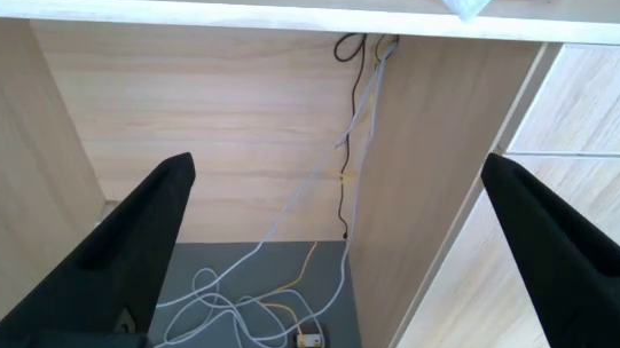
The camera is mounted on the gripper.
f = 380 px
So which is further, the spot at pixel (291,120) or the spot at pixel (313,200)? Reply in plain English.
Between the spot at pixel (291,120) and the spot at pixel (313,200), the more distant from the lens is the spot at pixel (313,200).
Need to know if the spot at pixel (120,187) is further from the camera than the spot at pixel (371,2). (Y/N)
Y
Need the closer of the spot at pixel (601,62) and the spot at pixel (171,62) to the camera. Reply in plain English.
Comparing how far the spot at pixel (601,62) and the spot at pixel (171,62) are from the camera, the nearer is the spot at pixel (601,62).
What depth does the camera see the spot at pixel (469,329) at? Reply in plain English.
Seen from the camera, the spot at pixel (469,329) lies at a depth of 0.753 meters.
